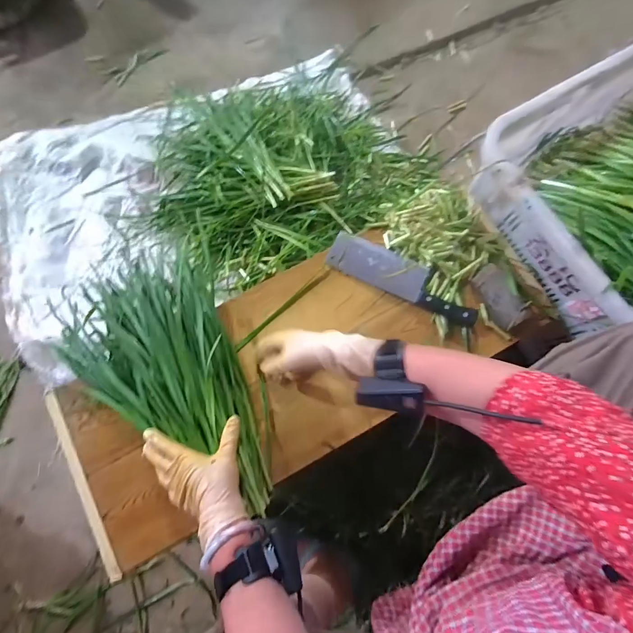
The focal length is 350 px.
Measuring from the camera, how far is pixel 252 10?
1.24m

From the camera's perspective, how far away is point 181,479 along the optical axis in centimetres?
47.6

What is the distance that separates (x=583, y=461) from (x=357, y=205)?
2.692 feet

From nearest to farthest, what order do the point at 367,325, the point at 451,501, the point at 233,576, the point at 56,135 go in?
the point at 233,576
the point at 367,325
the point at 451,501
the point at 56,135

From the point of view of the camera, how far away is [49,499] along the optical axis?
2.495 feet

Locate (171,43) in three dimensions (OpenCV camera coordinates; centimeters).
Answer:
(-48.0, -90.4, 116.7)

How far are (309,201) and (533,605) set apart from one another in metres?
0.83

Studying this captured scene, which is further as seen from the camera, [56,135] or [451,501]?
[56,135]

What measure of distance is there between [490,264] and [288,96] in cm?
79.6

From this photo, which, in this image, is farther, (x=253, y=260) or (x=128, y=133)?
(x=128, y=133)

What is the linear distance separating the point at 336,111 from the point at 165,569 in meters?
1.23

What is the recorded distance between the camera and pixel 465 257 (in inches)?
25.21

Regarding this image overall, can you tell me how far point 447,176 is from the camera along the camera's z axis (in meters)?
1.03

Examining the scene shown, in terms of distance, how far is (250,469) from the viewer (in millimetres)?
515

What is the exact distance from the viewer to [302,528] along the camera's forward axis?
0.71m

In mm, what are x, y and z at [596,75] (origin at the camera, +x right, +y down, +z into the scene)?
(526, -453, 662)

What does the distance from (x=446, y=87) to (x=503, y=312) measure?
95.8 centimetres

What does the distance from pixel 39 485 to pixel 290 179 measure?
35.02 inches

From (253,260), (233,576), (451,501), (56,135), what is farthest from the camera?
(56,135)

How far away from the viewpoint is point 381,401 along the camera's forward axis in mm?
375

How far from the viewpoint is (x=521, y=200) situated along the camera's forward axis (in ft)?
1.85

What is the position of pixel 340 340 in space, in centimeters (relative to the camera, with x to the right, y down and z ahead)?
(3.1, 3.1, 45.6)

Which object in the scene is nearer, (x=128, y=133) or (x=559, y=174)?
(x=559, y=174)
